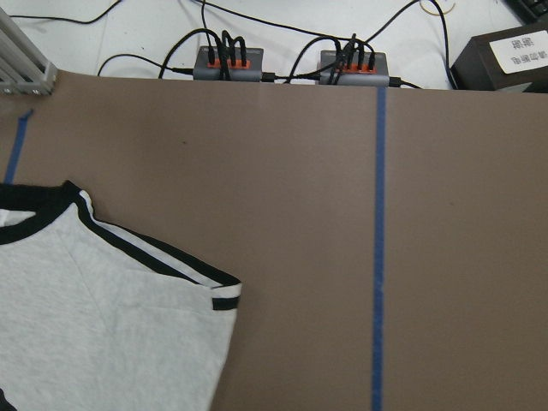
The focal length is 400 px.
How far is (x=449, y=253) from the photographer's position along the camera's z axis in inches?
15.78

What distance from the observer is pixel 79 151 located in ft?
1.438

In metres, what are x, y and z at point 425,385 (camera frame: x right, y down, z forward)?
(0.140, 0.169, 0.368)

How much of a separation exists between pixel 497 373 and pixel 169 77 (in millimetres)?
536

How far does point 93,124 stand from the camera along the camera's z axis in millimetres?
446

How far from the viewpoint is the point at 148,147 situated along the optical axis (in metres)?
0.438

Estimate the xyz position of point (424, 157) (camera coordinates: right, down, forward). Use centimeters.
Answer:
(16.2, -5.1, 42.9)

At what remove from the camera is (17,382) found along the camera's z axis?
37.4 centimetres

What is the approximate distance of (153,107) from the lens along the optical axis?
0.451m

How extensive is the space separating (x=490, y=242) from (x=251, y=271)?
0.245 m

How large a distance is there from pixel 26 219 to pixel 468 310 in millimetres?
460

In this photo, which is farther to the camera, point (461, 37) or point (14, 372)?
point (461, 37)

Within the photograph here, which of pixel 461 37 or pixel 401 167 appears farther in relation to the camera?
pixel 461 37

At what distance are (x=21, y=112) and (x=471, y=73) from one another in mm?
562

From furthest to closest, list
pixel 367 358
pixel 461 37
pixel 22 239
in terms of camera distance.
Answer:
pixel 461 37 > pixel 22 239 > pixel 367 358

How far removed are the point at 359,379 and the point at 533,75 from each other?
1.390 feet

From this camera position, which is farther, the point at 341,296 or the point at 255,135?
the point at 255,135

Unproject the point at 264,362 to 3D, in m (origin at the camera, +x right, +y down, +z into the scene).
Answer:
(-0.010, 0.151, 0.377)

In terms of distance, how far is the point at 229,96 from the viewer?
1.486 ft

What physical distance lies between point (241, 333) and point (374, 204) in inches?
7.44

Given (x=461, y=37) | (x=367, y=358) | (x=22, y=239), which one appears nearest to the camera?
(x=367, y=358)

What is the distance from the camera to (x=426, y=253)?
401 millimetres

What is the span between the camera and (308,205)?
16.42 inches
